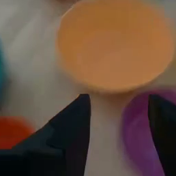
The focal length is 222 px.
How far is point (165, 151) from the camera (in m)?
0.085
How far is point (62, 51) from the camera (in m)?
0.321
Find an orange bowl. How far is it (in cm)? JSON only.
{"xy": [116, 43], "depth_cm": 38.1}
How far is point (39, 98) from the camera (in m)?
0.334
